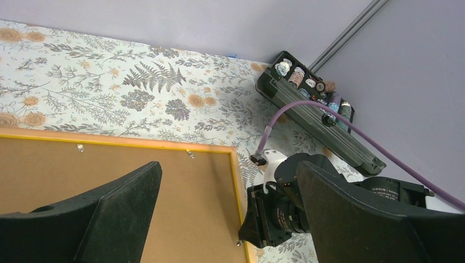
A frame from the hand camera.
Could you tell me how far to the left or right the brown board at (49, 172) is from the fingers? In millimetres, please. Answer in JSON. Count left as positive.
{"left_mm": 292}
Give me the depth of the brown board at (49, 172). In millimetres, please. Answer in JSON.
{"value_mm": 371}
